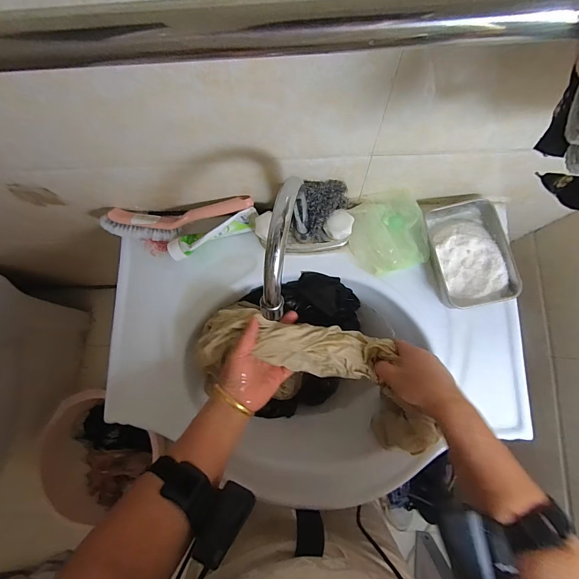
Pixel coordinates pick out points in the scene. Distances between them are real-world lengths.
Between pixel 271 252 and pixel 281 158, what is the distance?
0.156m

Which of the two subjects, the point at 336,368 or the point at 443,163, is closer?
the point at 443,163

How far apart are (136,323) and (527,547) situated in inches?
20.79

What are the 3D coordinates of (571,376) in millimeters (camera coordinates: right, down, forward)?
(491, 150, 591)

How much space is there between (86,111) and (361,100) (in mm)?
257

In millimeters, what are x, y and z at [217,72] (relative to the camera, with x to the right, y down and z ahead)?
(-57, -172, 264)

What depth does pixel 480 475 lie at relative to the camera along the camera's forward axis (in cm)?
31.4

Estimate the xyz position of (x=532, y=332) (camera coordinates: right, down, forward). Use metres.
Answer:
(0.484, 0.085, 0.674)

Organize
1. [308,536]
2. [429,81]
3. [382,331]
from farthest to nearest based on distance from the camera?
[382,331], [308,536], [429,81]

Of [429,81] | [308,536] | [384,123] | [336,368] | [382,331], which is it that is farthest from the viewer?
[382,331]

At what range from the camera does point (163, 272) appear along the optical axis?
54.4 cm

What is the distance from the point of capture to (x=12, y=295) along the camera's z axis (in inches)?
39.98

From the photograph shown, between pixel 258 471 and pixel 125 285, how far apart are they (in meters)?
0.363

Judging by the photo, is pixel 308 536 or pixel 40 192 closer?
pixel 308 536

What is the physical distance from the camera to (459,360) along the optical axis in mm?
481

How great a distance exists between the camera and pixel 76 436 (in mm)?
1176

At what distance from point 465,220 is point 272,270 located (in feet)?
1.196

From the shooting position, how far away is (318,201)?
1.499 ft

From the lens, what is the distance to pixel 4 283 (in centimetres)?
99.0

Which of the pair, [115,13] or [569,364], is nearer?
[115,13]

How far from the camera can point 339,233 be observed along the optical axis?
0.479 metres

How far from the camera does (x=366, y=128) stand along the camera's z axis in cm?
33.9

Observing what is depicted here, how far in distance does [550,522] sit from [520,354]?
0.779 ft
